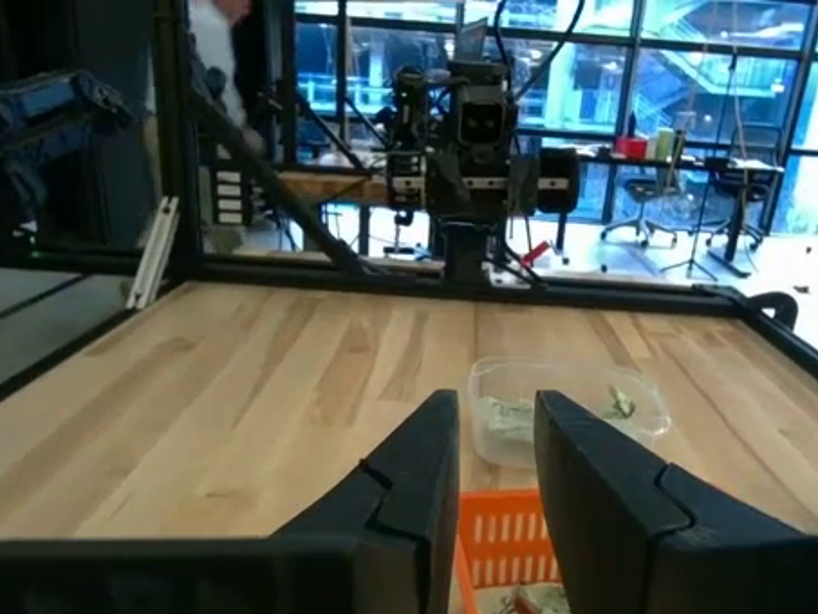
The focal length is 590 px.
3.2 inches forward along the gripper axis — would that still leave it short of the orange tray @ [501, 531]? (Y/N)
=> Y
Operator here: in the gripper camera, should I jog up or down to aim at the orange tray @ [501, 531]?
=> down
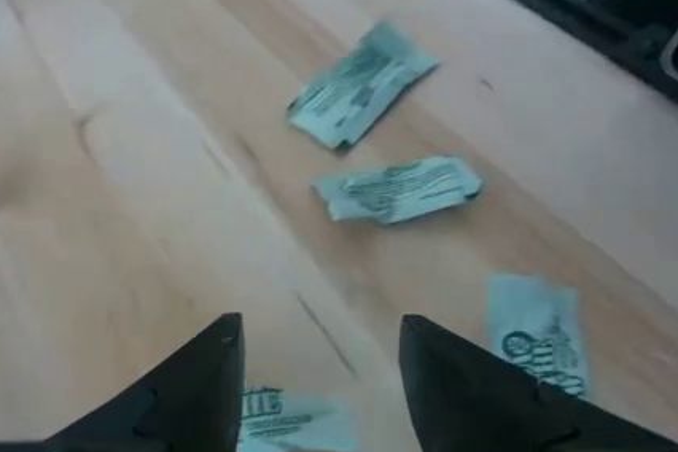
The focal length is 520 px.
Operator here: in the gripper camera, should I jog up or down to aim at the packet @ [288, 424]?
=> down
